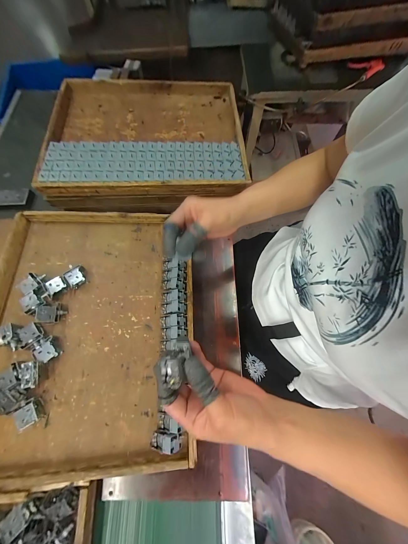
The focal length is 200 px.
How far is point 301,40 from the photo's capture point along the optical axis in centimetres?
67.1

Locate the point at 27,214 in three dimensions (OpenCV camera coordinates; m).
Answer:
(-0.400, -0.129, 0.442)

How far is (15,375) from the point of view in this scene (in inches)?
13.49

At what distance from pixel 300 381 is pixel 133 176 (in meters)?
0.537

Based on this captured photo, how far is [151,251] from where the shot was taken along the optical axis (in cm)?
48.1

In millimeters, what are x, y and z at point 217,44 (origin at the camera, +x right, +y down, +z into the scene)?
(56, -916, 788)

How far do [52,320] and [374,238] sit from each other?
50.8 centimetres

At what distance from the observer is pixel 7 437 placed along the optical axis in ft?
1.069

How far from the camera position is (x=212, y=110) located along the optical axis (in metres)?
0.593

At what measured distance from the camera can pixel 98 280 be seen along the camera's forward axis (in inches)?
17.39

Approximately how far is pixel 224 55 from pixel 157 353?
3.883ft

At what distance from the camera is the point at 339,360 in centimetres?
20.7

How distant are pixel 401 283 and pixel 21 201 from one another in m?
0.762

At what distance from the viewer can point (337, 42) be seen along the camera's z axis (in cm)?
62.9

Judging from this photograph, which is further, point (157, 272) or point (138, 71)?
point (138, 71)

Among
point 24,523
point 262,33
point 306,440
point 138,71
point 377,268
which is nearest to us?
point 377,268

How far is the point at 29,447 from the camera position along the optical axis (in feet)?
1.071

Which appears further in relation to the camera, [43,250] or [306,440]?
[43,250]

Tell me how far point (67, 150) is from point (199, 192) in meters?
0.321

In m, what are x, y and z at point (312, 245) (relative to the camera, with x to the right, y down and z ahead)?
(0.133, -0.033, 0.239)

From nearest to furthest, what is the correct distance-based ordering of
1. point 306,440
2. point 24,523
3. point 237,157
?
point 306,440 → point 24,523 → point 237,157

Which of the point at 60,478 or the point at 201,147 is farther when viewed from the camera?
the point at 201,147

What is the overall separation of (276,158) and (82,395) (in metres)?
1.368
